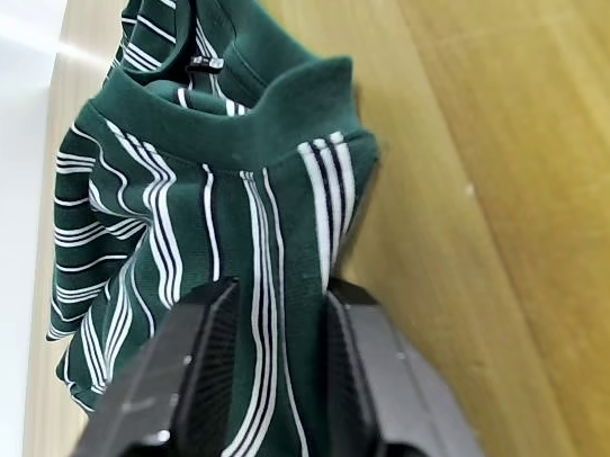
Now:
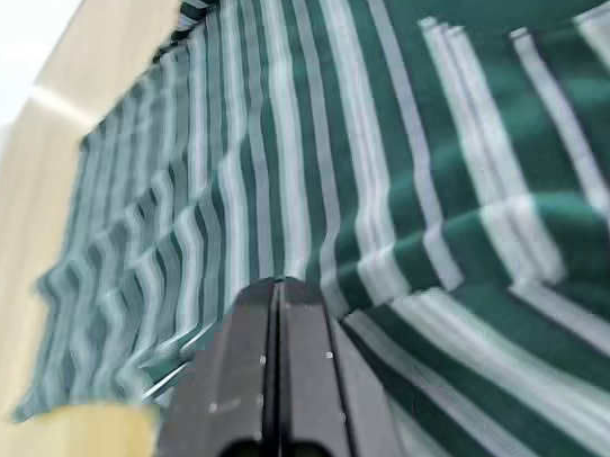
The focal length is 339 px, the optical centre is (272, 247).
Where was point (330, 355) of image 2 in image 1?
on the gripper
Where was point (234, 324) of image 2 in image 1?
on the gripper
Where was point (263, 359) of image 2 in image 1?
on the gripper
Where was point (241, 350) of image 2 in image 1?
on the gripper
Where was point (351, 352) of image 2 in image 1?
on the gripper
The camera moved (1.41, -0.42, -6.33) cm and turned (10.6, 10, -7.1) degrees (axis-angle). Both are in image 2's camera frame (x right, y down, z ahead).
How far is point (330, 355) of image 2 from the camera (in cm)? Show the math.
In image 1: it moves with the camera, so can't triangulate
Estimated depth ~ 6.4 cm
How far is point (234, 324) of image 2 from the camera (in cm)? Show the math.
In image 1: it moves with the camera, so can't triangulate
Estimated depth ~ 7.2 cm
